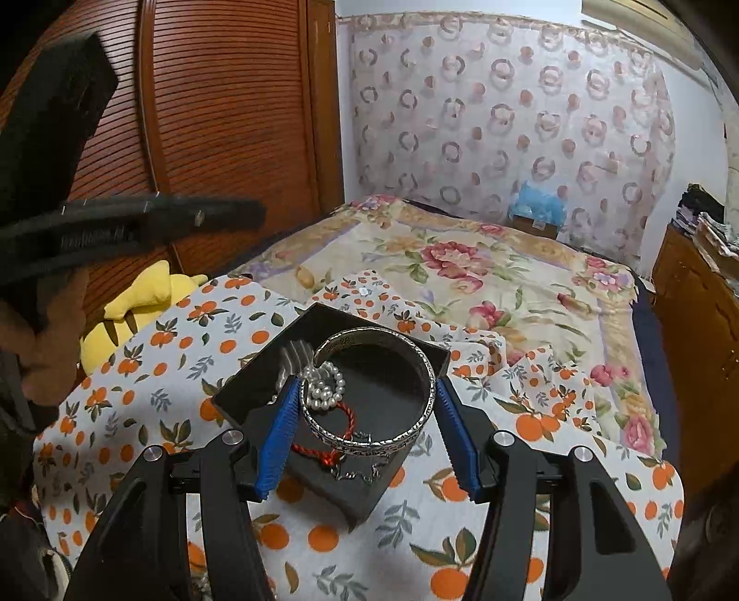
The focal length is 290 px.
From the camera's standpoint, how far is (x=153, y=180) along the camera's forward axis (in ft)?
1.995

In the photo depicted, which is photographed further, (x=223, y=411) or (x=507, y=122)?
(x=507, y=122)

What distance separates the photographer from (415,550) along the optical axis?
0.138 m

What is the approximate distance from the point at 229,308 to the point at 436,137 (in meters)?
1.875

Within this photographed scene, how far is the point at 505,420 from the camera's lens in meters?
0.207

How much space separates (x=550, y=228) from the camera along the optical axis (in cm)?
142.2

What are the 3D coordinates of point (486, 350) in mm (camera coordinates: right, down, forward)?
(237, 77, 534)

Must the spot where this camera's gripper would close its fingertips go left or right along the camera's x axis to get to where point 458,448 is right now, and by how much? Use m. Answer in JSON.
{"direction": "right", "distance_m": 0.028}

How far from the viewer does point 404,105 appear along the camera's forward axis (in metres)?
1.593

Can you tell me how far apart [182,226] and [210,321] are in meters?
0.266

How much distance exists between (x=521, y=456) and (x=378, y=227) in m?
1.186

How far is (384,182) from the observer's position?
2.055 metres

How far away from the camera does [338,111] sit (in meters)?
1.760

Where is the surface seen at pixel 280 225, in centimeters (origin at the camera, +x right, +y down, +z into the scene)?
(-37.4, -36.7, 114.2)

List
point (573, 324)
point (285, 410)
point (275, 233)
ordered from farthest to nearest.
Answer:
point (275, 233) → point (573, 324) → point (285, 410)

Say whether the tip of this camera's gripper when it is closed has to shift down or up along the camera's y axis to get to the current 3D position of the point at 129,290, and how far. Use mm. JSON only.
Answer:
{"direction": "up", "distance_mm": 87}

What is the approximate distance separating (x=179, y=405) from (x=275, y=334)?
135mm

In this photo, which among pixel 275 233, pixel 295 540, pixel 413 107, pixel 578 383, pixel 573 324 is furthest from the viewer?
pixel 413 107

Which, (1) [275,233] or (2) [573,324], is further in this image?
(1) [275,233]

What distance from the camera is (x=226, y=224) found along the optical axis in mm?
125

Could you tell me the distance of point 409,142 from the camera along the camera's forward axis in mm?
1760

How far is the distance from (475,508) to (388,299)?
606 millimetres

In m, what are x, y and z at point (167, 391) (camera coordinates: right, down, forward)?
(-0.217, 0.087, 0.244)

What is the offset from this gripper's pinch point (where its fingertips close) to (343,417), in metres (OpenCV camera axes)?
(-0.021, 0.050, 0.093)

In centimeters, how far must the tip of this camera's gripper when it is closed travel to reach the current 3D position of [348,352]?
12.8

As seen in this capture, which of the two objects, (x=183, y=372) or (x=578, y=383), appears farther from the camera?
(x=578, y=383)

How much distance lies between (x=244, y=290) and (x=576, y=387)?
682mm
